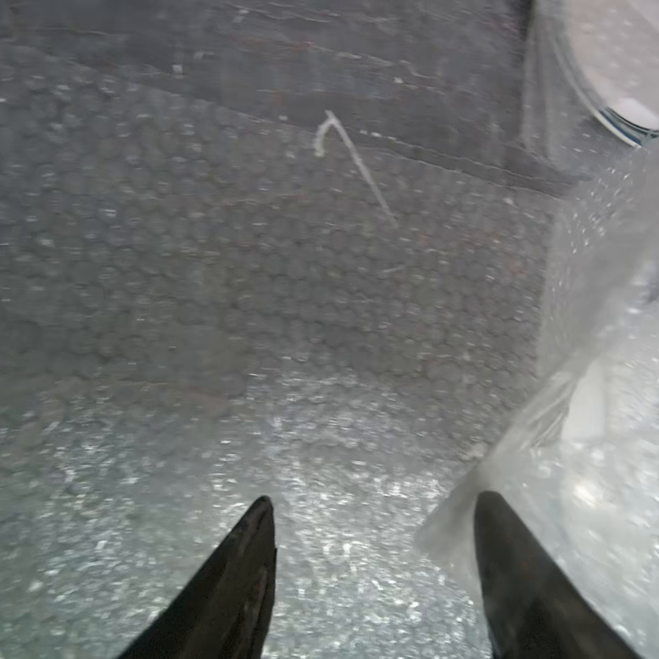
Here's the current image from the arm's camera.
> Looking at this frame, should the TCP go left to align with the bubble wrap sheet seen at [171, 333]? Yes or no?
yes
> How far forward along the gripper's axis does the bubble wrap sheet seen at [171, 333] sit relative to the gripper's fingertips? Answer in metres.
0.090
